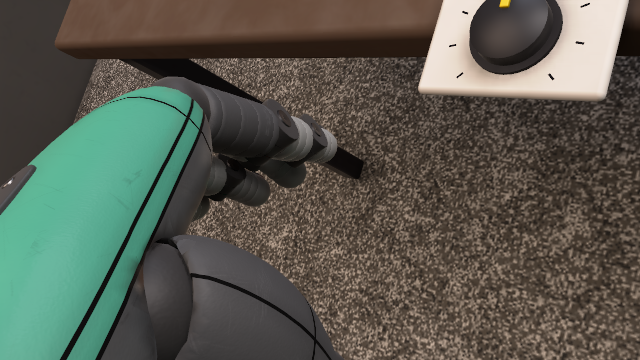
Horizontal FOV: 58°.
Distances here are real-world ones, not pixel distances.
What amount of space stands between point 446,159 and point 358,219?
25.3 centimetres

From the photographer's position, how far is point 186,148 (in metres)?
0.119

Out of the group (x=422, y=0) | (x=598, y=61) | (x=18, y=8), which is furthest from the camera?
(x=18, y=8)

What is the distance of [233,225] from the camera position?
1.629 metres

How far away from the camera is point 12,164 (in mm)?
2249

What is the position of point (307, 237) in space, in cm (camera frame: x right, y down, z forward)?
(-3.1, 14.4, 145.1)

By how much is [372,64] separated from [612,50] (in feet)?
3.827

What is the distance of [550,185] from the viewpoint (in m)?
1.118

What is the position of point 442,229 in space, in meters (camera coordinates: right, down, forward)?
(0.261, 0.105, 1.231)

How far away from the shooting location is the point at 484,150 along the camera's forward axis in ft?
4.021

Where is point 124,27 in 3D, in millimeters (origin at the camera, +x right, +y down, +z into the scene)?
(-258, -201, 762)

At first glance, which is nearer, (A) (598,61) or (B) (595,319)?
(A) (598,61)

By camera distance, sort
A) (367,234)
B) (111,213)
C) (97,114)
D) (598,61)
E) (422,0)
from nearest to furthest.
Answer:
1. (111,213)
2. (97,114)
3. (598,61)
4. (422,0)
5. (367,234)

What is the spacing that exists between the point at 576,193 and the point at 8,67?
2048 millimetres

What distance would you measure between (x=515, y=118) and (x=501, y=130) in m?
0.037

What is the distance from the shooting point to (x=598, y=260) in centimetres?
102.7

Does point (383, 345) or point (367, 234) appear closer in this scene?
point (383, 345)

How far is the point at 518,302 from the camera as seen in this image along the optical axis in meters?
1.089

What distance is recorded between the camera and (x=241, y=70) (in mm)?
1818

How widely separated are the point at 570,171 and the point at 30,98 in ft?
6.599

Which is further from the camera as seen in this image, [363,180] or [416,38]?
[363,180]

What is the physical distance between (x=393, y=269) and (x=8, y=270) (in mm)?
1225

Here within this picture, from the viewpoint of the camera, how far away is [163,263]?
9.7 cm
